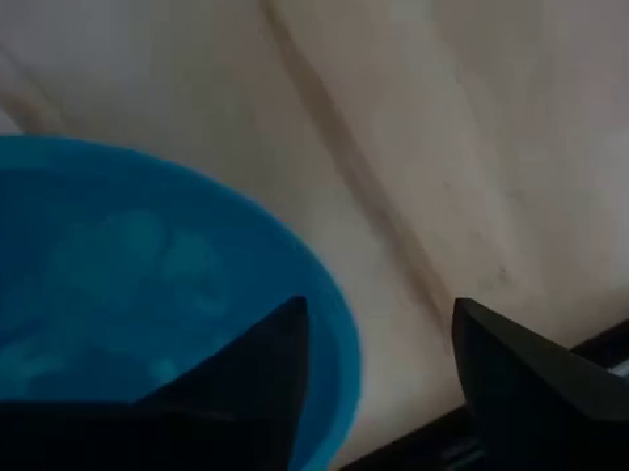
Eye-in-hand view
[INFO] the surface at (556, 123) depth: 16.3 centimeters.
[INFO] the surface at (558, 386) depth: 6.0 centimeters.
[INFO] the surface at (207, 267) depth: 16.2 centimeters.
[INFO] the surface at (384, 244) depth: 17.9 centimeters.
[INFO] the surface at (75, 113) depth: 14.0 centimeters.
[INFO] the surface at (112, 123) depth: 14.3 centimeters.
